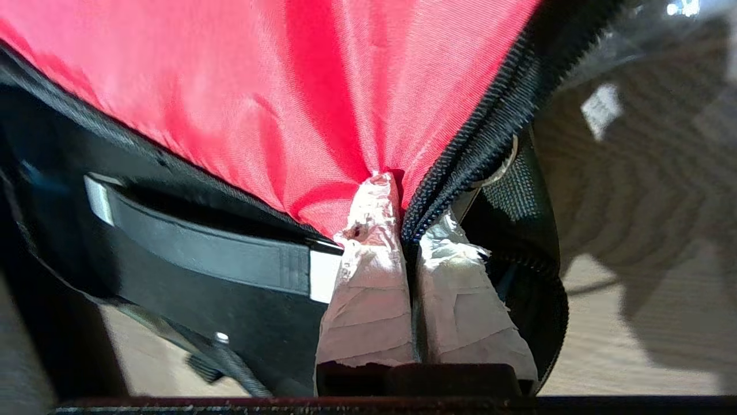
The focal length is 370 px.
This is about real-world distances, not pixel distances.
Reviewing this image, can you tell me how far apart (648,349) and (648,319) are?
2.9cm

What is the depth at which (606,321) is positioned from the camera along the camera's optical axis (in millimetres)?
262

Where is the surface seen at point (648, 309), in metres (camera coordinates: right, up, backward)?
(0.185, -0.067, -0.247)

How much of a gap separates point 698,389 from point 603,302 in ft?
0.305

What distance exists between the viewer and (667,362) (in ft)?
0.860

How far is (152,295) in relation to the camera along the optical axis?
25.4 centimetres

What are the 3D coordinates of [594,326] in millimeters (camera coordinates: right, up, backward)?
(161, -85, -268)

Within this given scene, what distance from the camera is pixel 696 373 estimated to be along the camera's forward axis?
0.843 ft

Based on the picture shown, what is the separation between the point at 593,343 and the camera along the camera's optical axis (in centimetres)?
27.6

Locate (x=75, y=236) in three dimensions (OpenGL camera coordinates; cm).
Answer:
(-20.8, -1.9, -25.7)

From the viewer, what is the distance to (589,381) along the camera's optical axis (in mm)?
292

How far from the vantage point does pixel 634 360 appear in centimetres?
27.1

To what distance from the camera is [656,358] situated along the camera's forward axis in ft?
0.865

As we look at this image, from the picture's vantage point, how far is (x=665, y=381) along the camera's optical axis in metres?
0.269
